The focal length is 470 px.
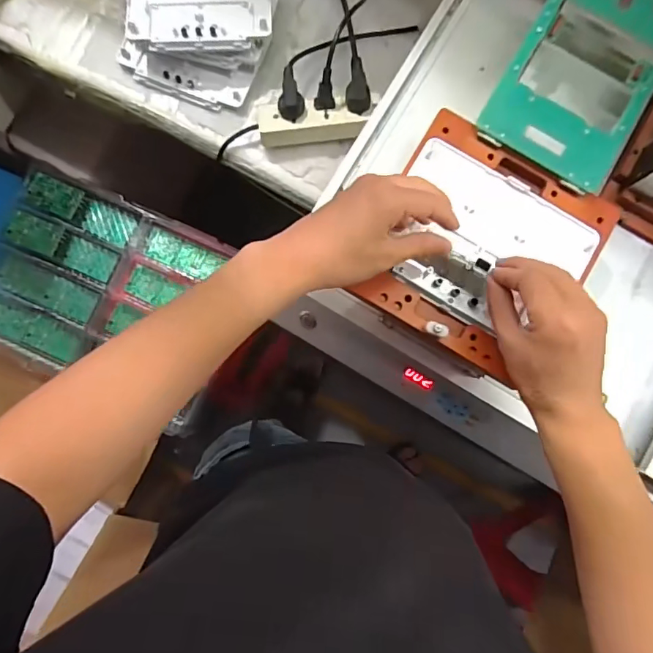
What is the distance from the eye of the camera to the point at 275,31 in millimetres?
668

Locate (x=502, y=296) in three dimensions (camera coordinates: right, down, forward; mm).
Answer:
(145, -24, 391)

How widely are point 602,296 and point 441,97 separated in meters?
0.280

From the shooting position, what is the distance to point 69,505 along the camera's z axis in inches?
12.10

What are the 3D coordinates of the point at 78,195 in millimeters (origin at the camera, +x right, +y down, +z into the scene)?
(-479, -252, 914)

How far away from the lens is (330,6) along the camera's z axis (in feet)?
2.288

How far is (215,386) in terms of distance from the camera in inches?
41.34

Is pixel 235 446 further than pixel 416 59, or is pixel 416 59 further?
pixel 235 446

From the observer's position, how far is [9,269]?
0.939m

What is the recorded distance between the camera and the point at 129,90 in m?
0.665

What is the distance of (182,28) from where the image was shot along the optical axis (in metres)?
0.612

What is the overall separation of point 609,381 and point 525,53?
0.344 meters

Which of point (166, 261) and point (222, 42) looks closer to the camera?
point (222, 42)

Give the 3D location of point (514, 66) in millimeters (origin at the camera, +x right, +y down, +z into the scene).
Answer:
(177, -245, 446)

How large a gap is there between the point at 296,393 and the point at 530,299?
106.9 centimetres

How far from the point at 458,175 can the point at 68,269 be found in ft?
2.561

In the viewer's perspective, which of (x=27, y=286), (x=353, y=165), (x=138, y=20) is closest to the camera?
(x=353, y=165)

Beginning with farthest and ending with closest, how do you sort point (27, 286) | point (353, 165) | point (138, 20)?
point (27, 286)
point (138, 20)
point (353, 165)

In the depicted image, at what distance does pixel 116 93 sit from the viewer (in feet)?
2.189

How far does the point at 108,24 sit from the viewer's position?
0.674m

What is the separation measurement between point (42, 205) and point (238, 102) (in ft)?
1.616

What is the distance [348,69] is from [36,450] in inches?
23.74
